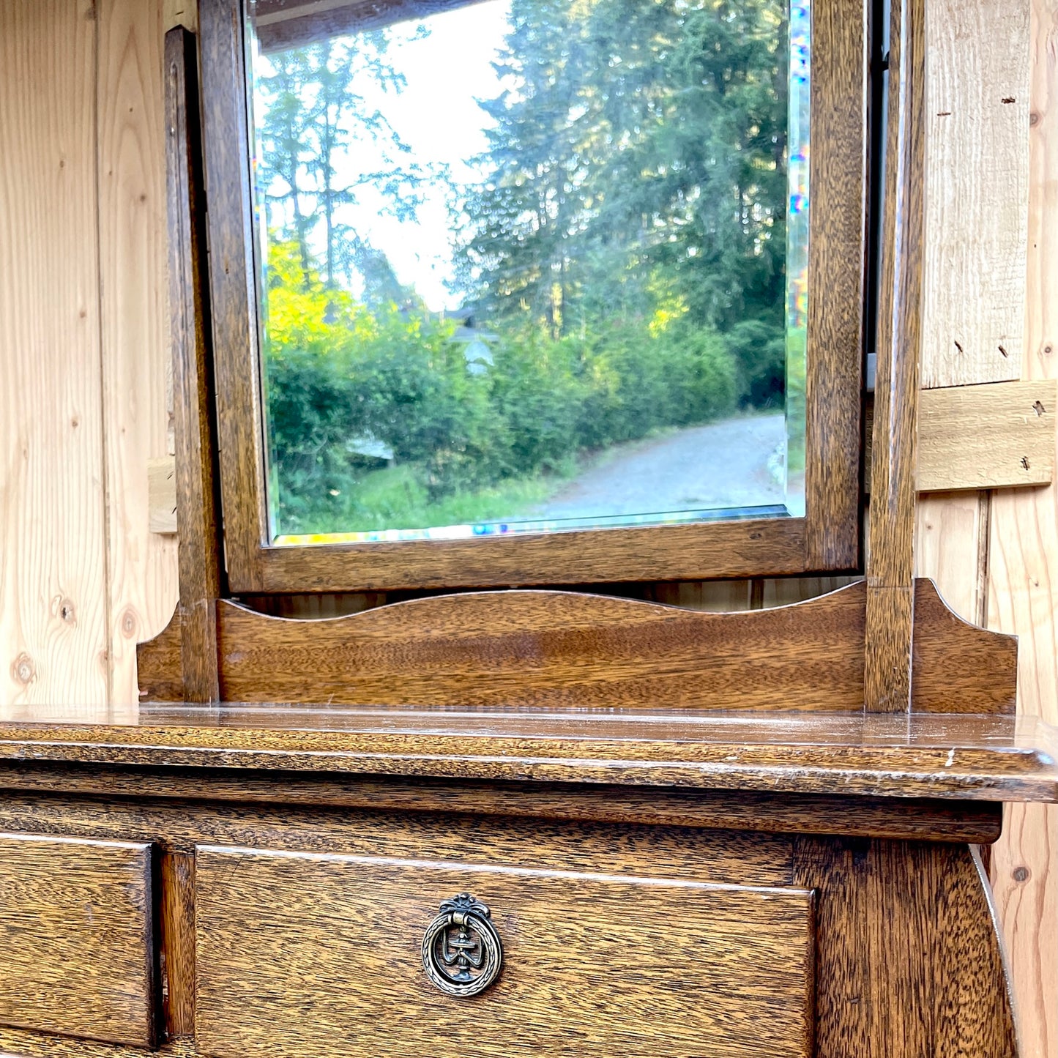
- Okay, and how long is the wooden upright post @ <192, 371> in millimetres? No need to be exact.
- approximately 552 mm
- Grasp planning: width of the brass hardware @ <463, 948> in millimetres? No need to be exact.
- approximately 48 mm
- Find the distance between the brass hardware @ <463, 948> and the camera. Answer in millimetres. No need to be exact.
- approximately 819 mm
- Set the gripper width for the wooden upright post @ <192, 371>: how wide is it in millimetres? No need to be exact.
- approximately 26 mm
